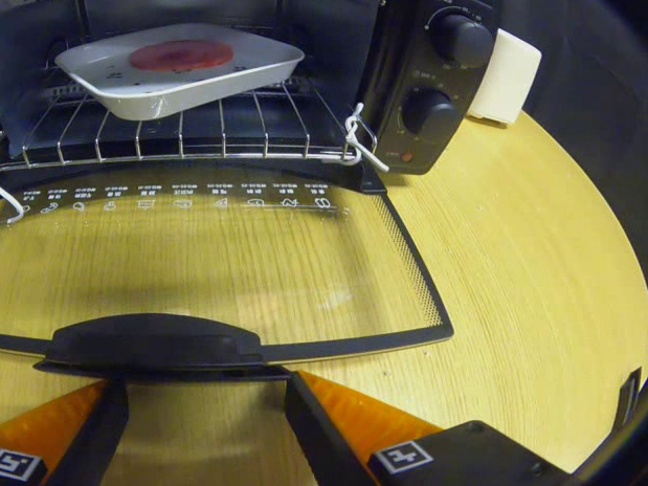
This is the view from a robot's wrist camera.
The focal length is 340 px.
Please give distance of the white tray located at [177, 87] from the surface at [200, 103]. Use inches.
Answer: 0.8 inches
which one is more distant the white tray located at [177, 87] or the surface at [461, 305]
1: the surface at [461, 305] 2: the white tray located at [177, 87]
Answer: 1
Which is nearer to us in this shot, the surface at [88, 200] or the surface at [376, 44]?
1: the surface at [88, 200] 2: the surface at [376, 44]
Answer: 2
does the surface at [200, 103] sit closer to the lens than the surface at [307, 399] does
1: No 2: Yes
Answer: 1
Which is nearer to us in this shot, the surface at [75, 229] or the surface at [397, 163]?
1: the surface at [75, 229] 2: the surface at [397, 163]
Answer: 1
